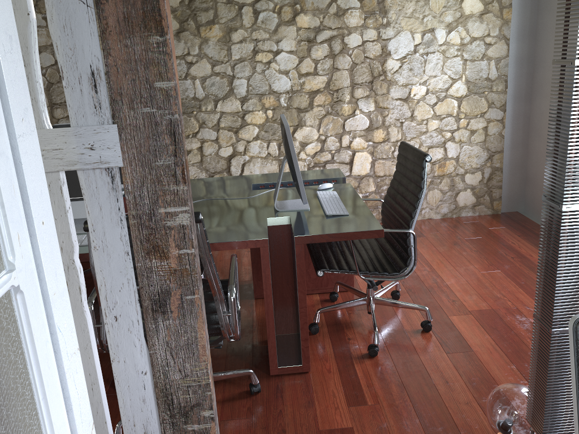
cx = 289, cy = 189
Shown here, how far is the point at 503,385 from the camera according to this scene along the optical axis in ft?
6.28

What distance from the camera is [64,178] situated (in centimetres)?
142

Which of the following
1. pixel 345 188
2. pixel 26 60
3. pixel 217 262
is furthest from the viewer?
pixel 217 262

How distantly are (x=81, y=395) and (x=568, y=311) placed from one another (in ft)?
4.54

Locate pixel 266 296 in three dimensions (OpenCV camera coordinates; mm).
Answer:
(-109, 512, 2388)

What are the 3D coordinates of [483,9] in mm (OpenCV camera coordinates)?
(1605, -1486, 4150)

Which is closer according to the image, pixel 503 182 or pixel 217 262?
pixel 217 262

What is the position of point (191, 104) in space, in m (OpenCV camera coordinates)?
(-0.82, -0.71, 4.20)

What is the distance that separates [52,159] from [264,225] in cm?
125

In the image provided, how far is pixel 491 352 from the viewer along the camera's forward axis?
8.48 ft

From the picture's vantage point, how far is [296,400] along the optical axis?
7.62ft

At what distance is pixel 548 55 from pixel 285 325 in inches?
123

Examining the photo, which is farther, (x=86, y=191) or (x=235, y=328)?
(x=235, y=328)

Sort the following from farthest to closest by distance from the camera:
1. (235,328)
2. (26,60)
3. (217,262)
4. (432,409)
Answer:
(217,262) > (432,409) > (235,328) > (26,60)

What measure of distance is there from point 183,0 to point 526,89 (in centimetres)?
300

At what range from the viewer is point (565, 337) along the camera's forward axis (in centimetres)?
153

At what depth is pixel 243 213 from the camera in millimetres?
2701

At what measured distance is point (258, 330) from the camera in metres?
2.93

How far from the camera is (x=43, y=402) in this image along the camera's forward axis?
107 centimetres

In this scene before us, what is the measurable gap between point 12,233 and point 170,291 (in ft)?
2.00

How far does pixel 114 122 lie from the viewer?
1370 mm

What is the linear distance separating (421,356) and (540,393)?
1.00 metres

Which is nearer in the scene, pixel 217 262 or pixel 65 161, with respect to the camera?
pixel 65 161
